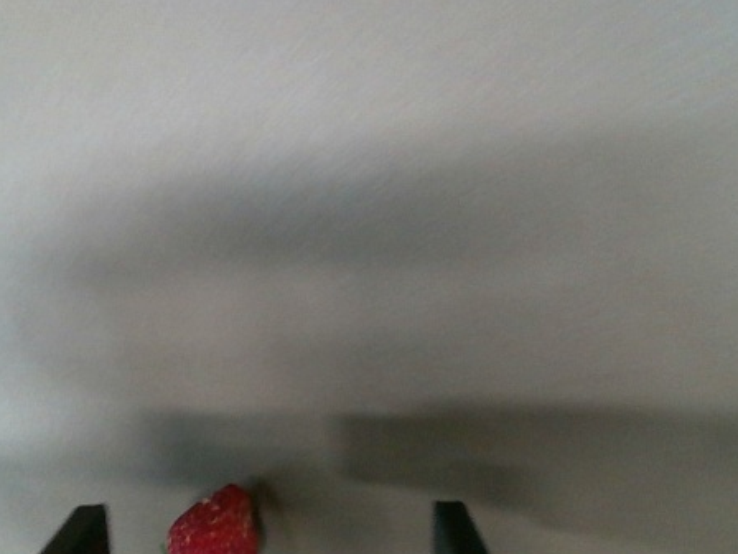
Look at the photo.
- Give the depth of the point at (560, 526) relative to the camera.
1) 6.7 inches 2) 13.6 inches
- 1
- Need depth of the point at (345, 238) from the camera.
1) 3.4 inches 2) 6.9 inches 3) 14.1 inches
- 2
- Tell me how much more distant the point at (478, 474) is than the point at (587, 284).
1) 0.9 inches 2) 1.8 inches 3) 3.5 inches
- 1
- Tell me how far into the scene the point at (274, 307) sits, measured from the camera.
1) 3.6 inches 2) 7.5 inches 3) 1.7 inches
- 2
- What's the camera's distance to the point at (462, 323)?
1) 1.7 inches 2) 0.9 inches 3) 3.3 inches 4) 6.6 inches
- 4
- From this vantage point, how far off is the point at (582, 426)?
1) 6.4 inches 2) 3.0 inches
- 1
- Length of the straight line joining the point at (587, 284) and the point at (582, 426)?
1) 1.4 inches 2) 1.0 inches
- 1
